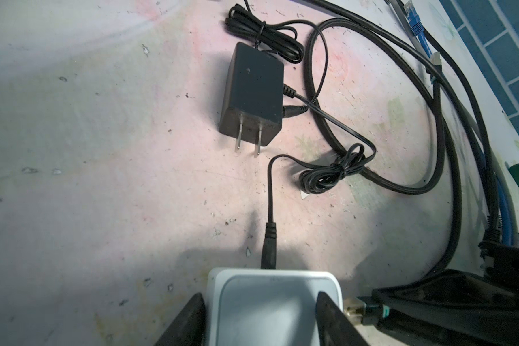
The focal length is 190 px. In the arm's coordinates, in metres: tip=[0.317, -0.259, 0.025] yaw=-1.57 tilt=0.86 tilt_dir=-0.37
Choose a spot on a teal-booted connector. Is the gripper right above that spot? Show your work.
Teal-booted connector: at (413, 19)
Where the gripper would land: (257, 301)
Gap right in the image ≈ 0.241 m
Gap up in the image ≈ 0.322 m
Image right, in the arm's axes = (cos(yaw), sin(yaw)) = (cos(-1.57), sin(-1.57)) = (0.001, -1.000)
Image up, in the arm's axes = (-sin(yaw), cos(yaw)) = (1.000, 0.001)
Move = gap right × image right + gap up × image up = 0.241 × (0.001, -1.000) + 0.322 × (1.000, 0.001) = (0.322, -0.241) m
New position = tip + move = (0.317, -0.259) + (0.322, -0.241) = (0.639, -0.500) m
Length of the move = √(0.322² + (-0.241)²) = 0.402 m
Lined up (within 0.02 m)? 0.402 ≥ 0.02, so no
